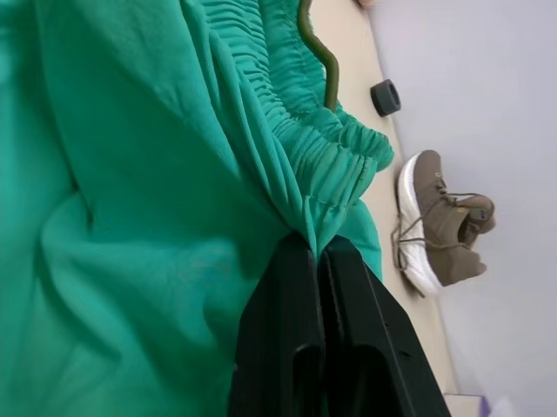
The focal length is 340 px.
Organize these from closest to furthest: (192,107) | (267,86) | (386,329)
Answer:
(386,329), (192,107), (267,86)

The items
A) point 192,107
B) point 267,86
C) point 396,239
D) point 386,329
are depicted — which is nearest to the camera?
point 386,329

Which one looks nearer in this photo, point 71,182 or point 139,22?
point 139,22

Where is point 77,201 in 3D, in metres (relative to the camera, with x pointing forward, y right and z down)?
(0.119, -0.069, -0.002)

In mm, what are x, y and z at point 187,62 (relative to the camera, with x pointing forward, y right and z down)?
(86, -22, -37)

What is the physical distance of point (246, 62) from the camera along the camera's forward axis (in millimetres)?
111

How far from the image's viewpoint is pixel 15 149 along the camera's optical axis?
0.388 ft

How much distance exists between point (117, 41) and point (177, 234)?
0.058 meters

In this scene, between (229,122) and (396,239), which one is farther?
(396,239)

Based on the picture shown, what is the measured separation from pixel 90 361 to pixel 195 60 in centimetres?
9.4

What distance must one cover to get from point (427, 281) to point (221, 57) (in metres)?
0.504

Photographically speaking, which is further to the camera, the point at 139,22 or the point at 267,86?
the point at 267,86

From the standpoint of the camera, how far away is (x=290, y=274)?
7.2 centimetres

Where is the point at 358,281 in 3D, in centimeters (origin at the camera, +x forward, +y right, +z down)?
(7.2, 1.8, 1.5)

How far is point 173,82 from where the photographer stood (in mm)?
87

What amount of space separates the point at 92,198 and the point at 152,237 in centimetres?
2.6

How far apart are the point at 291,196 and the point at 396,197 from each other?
552mm

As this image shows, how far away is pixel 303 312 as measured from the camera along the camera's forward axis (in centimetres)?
6.4

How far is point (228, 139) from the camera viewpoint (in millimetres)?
93

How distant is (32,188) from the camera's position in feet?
0.382

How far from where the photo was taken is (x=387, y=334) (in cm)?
6.3

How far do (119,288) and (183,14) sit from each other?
0.080m

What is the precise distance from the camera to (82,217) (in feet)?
0.388
